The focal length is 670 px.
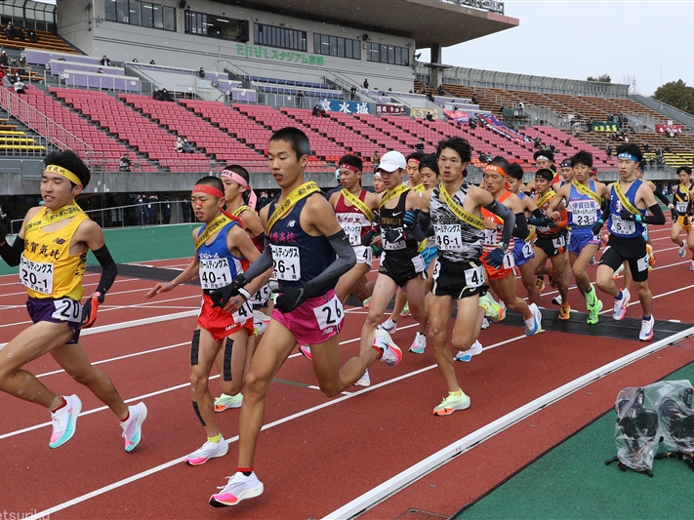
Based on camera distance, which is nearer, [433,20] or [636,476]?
[636,476]

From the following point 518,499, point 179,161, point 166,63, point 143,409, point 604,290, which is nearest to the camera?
point 518,499

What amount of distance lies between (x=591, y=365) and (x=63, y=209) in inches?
221

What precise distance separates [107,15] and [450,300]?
38.6 m

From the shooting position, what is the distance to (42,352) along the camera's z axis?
194 inches

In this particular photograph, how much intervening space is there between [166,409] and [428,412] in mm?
2537

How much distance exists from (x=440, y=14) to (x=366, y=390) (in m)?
48.2

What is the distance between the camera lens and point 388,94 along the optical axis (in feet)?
169

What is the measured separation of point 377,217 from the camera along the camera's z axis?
28.2 feet

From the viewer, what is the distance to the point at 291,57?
47.6m

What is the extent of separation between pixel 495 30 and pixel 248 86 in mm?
23932

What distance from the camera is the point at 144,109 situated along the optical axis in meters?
34.3

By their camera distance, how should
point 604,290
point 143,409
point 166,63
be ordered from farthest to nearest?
point 166,63 → point 604,290 → point 143,409

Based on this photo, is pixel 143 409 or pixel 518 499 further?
pixel 143 409

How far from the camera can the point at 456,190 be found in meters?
6.33

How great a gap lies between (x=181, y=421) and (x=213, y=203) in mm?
2075

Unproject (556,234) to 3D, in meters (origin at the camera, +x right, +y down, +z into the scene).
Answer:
(3.19, -0.39, 10.05)

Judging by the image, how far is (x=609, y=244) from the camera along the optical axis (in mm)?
8921

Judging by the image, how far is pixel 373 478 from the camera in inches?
184

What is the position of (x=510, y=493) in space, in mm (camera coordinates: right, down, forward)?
(1064, 1514, 4297)

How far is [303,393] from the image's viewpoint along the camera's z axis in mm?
6821

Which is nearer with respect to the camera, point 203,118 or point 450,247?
point 450,247

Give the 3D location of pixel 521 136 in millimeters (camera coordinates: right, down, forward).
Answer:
(13773, -9770, 52168)
